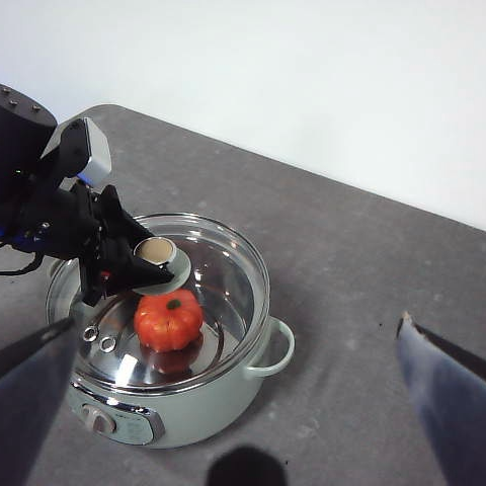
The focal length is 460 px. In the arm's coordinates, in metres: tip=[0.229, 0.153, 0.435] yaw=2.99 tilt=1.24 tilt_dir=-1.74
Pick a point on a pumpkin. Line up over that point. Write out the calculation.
Pumpkin: at (168, 318)
Spot straight below the gripper: below the image
Gap right in the image ≈ -0.063 m
Gap up in the image ≈ 0.258 m
Image right, in the arm's axes = (cos(yaw), sin(yaw)) = (cos(2.99), sin(2.99)) = (-0.989, 0.151)
Image up, in the arm's axes = (-sin(yaw), cos(yaw)) = (-0.151, -0.989)
Move = gap right × image right + gap up × image up = -0.063 × (-0.989, 0.151) + 0.258 × (-0.151, -0.989) = (0.023, -0.265) m
Goal = tip + move = (0.229, 0.153) + (0.023, -0.265) = (0.252, -0.112) m
Distance to move = √(0.023² + (-0.265)²) = 0.266 m
Lined up already (within 0.02 m)? 0.266 ≥ 0.02, so no
